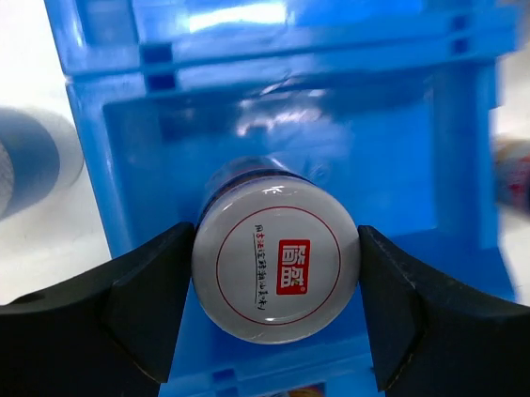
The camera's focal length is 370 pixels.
To pick up the short silver-lidded jar located at 274,272, how wide is it across? Measure in metres. Return JSON. -> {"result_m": 0.059}
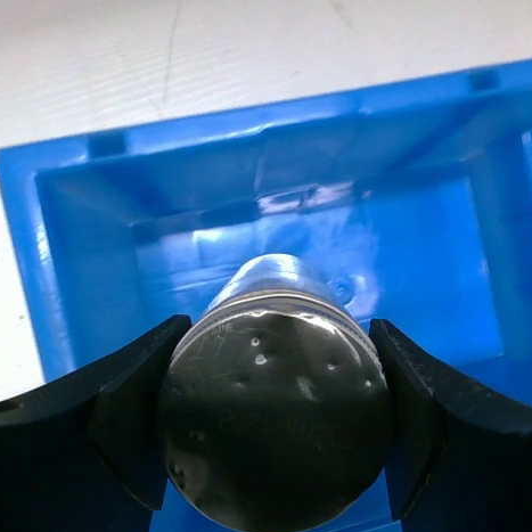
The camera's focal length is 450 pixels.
To pick up the tall silver-capped bottle located at 272,424, how wide is it across? Measure in metres. Return JSON. -> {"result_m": 0.056}
